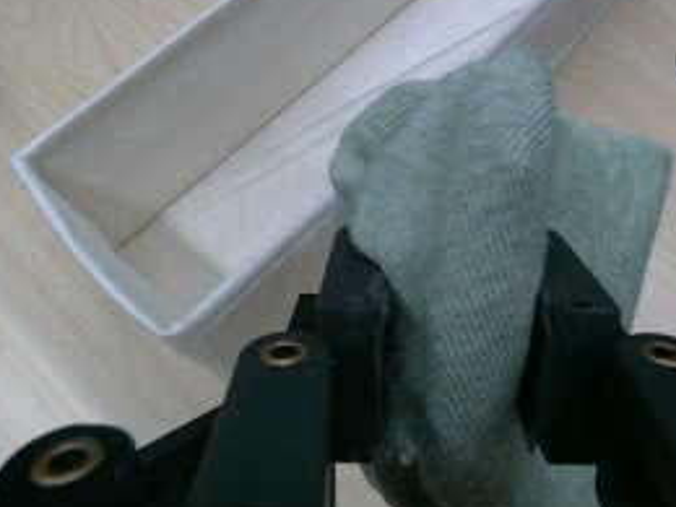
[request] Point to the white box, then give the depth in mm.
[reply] (235, 154), 325 mm
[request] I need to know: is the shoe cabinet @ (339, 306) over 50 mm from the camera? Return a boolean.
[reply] This photo doesn't show any shoe cabinet.
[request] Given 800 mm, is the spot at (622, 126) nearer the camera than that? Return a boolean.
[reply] True
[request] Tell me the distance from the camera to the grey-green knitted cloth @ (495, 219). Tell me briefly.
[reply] It's 77 mm away.
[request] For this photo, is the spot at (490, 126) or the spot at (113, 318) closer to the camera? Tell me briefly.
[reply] The spot at (490, 126) is in front.
